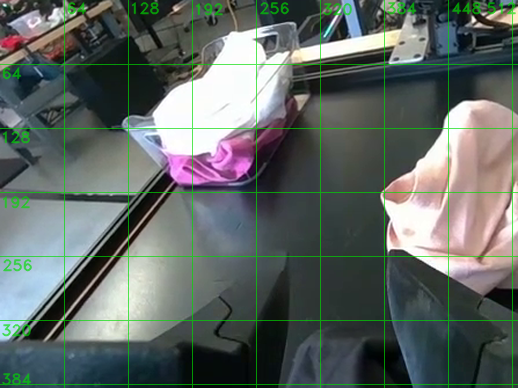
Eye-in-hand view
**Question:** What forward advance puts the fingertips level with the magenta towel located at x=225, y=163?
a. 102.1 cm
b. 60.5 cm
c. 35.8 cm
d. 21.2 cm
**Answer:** c

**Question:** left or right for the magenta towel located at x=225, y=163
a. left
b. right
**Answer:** a

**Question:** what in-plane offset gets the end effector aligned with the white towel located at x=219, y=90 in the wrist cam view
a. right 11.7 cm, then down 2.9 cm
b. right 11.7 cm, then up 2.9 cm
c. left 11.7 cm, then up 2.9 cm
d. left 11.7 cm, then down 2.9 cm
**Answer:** c

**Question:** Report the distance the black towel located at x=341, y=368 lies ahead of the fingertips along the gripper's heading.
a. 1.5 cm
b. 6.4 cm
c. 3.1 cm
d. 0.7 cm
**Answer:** b

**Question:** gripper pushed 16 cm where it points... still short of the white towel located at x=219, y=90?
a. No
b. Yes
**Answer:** b

